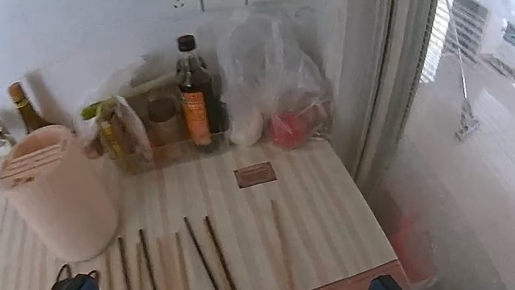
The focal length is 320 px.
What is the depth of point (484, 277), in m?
0.402
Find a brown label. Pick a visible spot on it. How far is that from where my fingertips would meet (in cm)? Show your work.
Where the fingertips would meet: at (236, 274), depth ≈ 12.9 cm
Brown label: at (260, 173), depth ≈ 62.0 cm
Ahead = object depth − fingertip depth = 62.0 − 12.9 = 49.1 cm
Right of the fingertips ≈ 5.0 cm
Down from the fingertips ≈ -6.1 cm
Straight-line distance = √(ahead² + right² + down²) = √(49.1² + 5.0² + (-6.1)²) = 49.7 cm
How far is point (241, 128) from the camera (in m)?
0.618
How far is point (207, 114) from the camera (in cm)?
59.6
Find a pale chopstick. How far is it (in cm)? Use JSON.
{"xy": [275, 208], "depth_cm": 56.3}
